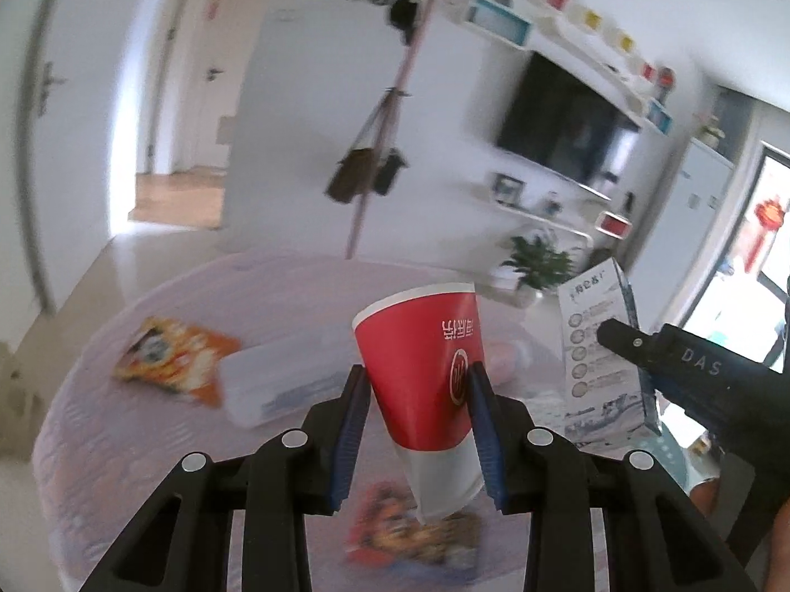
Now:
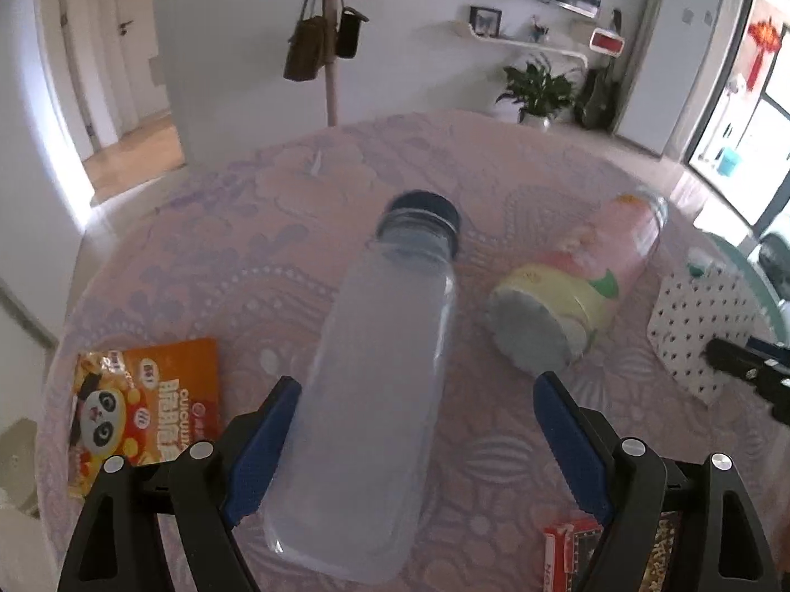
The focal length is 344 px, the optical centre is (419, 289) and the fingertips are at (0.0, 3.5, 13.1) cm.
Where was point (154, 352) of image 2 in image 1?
[207, 333]
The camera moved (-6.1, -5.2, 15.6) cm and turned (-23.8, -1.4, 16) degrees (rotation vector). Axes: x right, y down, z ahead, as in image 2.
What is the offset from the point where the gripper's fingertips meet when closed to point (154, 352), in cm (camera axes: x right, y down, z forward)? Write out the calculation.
Same point in image 1: (207, 333)
Lens distortion: too large to triangulate
Estimated depth ≈ 13.1 cm
Right of the camera ≈ -13.2 cm
Down from the camera ≈ 3.1 cm
From the fingertips = (right, down, depth) - fingertips = (-13.2, 3.1, 13.1) - (0.0, 3.5, 13.1) = (-13.2, -0.4, 0.0) cm
Would the fingertips close on that exact spot? no
